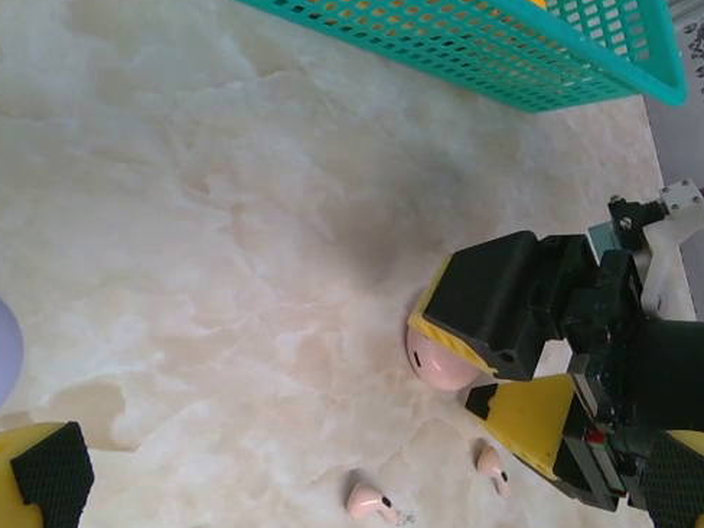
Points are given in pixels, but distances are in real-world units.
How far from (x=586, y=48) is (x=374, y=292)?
0.174 m

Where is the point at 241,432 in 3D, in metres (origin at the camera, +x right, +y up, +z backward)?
(-0.046, -0.070, -0.240)

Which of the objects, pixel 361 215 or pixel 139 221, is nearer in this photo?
pixel 139 221

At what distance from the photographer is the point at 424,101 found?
0.371 metres

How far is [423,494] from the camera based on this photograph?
29.4 cm

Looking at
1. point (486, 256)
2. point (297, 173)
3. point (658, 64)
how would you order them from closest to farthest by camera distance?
point (486, 256) → point (297, 173) → point (658, 64)

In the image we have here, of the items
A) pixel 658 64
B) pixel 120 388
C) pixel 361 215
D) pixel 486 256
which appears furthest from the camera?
pixel 658 64

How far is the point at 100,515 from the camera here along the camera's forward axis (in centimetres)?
20.0

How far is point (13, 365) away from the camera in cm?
17.9

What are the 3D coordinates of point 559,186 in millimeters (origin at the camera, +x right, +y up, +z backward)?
(169, 63, -457)

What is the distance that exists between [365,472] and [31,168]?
0.196 m

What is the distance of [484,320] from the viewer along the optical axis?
220mm

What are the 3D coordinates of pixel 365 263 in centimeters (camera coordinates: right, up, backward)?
(0.7, 0.1, -30.5)

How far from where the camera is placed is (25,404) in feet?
0.635

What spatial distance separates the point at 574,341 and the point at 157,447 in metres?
0.165

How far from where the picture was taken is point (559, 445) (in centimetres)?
27.4

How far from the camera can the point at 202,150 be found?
0.848 feet

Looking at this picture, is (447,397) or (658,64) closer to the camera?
(447,397)

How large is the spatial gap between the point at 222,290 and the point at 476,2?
0.603 ft

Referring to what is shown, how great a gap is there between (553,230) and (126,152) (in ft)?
1.052

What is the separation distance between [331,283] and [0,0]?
18.2 cm

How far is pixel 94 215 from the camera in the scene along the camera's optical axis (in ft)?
0.729

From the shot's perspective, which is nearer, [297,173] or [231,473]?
[231,473]
